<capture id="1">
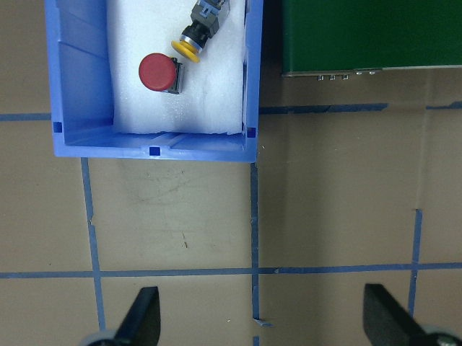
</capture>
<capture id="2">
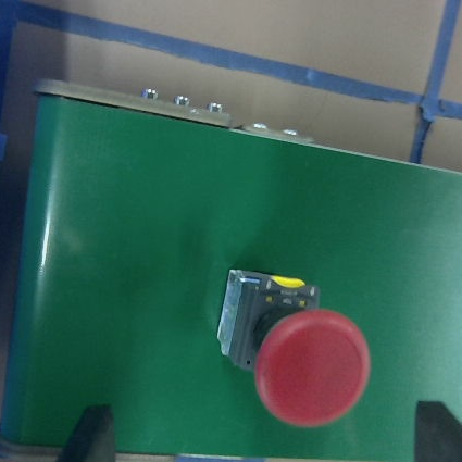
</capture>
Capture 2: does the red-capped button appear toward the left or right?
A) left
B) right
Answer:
B
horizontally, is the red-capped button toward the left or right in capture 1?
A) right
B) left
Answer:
B
